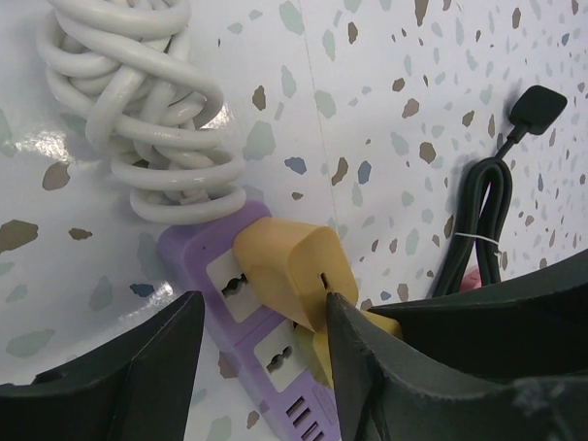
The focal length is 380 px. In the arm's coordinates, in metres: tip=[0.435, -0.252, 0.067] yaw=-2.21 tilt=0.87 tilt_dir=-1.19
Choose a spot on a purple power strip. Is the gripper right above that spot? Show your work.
Purple power strip: at (300, 413)
Spot straight below the gripper: (231, 282)
Gap right in the image ≈ 0.041 m
Gap up in the image ≈ -0.079 m
Image right, in the arm's axes = (cos(yaw), sin(yaw)) = (cos(-2.21), sin(-2.21)) = (-0.597, -0.803)
Image up, in the arm's axes = (-sin(yaw), cos(yaw)) = (0.803, -0.597)
Move = gap right × image right + gap up × image up = 0.041 × (-0.597, -0.803) + (-0.079) × (0.803, -0.597) = (-0.088, 0.014) m
New position = tip + move = (0.435, -0.252) + (-0.088, 0.014) = (0.347, -0.238) m
Length of the move = √((-0.088)² + 0.014²) = 0.089 m
Lined up (within 0.02 m)? 0.089 ≥ 0.02, so no
